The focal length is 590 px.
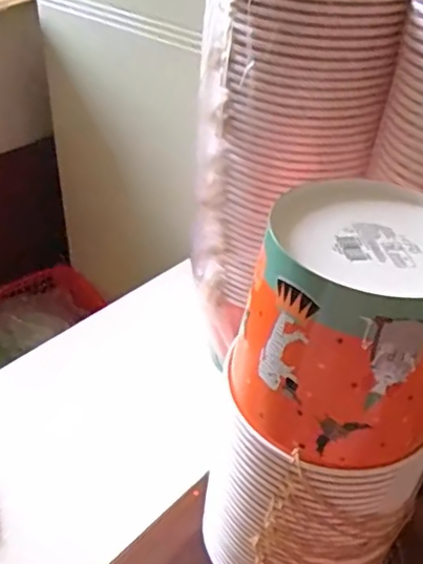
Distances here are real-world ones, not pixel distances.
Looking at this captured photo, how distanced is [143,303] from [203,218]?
0.270 m

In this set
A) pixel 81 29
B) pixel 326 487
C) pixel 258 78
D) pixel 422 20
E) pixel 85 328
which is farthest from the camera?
pixel 81 29

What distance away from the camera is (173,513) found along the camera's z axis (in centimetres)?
57.1

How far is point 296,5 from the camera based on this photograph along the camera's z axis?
476 millimetres

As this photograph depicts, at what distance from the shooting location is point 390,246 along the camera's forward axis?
37.7 cm

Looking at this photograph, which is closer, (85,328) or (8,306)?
(85,328)

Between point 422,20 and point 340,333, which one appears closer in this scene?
point 340,333

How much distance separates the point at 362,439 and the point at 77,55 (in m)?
1.059

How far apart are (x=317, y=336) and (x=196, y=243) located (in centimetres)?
32.2

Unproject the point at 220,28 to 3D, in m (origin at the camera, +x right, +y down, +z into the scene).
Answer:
(0.008, -0.216, 0.522)

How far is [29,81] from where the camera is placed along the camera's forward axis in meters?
1.286

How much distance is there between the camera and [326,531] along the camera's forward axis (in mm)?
425

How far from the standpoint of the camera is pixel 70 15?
114.6 centimetres

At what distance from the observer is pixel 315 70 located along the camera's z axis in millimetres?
502

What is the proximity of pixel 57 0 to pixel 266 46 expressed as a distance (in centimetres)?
77.9

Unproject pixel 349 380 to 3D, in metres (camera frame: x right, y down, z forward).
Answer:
(0.081, 0.059, 0.351)

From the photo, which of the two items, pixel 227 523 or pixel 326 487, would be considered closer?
pixel 326 487

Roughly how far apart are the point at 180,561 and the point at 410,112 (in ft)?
1.435

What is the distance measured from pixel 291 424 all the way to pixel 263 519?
0.095 meters

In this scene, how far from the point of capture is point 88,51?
1.221 m

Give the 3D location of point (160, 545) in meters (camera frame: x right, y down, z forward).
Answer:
(-0.048, 0.248, 0.545)

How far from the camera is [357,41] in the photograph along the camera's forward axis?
492 millimetres

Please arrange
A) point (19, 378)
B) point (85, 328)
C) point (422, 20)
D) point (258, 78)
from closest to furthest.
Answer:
1. point (422, 20)
2. point (258, 78)
3. point (19, 378)
4. point (85, 328)
